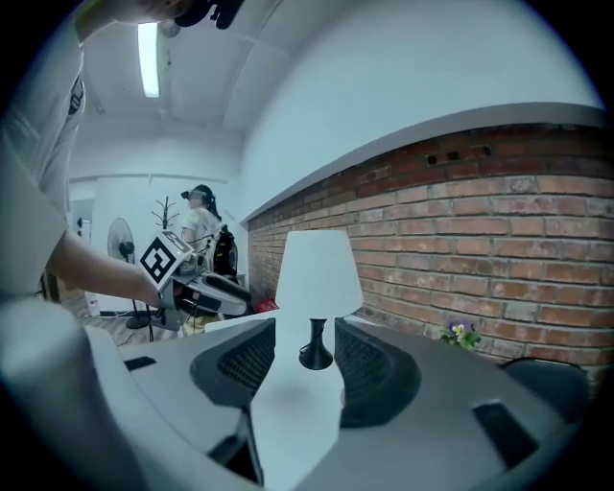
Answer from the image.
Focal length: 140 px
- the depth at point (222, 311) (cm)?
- 19.5 cm
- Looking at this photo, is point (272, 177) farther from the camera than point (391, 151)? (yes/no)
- Yes
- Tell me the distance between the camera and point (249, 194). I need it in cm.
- 154.9 cm
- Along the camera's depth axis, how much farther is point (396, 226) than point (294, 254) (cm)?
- 16.9 cm
